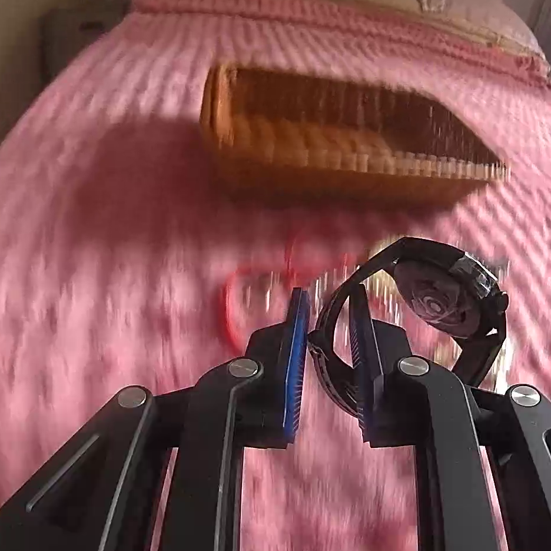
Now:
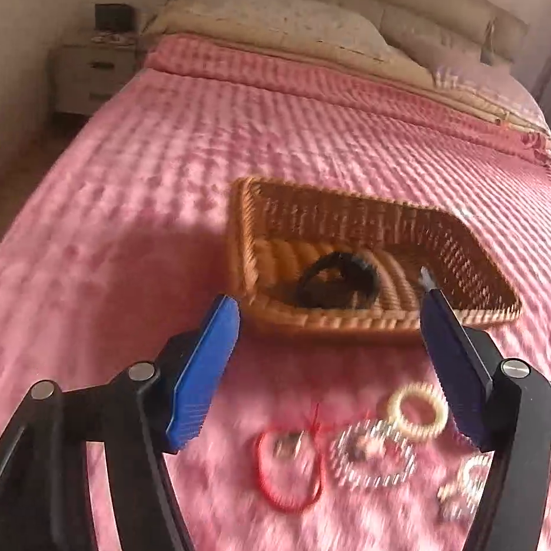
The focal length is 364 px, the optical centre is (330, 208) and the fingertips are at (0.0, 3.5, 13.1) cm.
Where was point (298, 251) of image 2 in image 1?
[277, 126]
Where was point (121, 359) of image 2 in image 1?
[97, 222]
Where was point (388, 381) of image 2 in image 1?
[368, 237]
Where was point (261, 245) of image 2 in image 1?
[239, 121]
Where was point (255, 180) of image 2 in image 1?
[232, 66]
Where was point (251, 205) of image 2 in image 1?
[227, 84]
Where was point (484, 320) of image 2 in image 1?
[466, 175]
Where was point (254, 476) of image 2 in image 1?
[220, 324]
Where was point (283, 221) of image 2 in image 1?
[262, 104]
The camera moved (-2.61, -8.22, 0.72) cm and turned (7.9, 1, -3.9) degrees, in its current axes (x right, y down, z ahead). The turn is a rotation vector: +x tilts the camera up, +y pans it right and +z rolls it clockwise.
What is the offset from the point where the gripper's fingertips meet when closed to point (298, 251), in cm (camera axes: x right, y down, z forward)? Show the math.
In image 1: (277, 126)
Lens distortion: small
With the camera's turn undone = (277, 126) rotated by (-7.9, -1, 3.9) degrees = (276, 174)
Shift in y = 174 - 251 = -77 px
Pixels from centre = 174 - 208 = -34 px
Depth = (focal length * move down - pixels from centre * move ahead) / shift = (364 * (-8.22) - (-34) * 0.72) / (-77) = (-2992.08 - (-24.48)) / (-77) = -2967.6 / (-77) = 38.5 cm
Right of the camera = (x - centre x) * depth / focal length = (298 - 330) * 38.5 / 364 = -3.4 cm
Down from the camera = (y - centre y) * depth / focal length = (251 - 208) * 38.5 / 364 = 4.5 cm
From the fingertips = (right, down, depth) - fingertips = (-3.4, 4.5, 38.5) - (0.0, 3.5, 13.1) = (-3.4, 1.0, 25.4) cm
Between the fingers? no
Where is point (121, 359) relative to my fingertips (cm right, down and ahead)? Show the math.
In image 1: (97, 222)
Lens distortion: too large to triangulate
Depth ≈ 22.0 cm
Right of the camera ≈ -15.5 cm
Down from the camera ≈ 11.2 cm
From the fingertips = (right, down, depth) - fingertips = (-15.5, 11.2, 22.0) - (0.0, 3.5, 13.1) = (-15.5, 7.7, 8.9) cm
Between the fingers? no
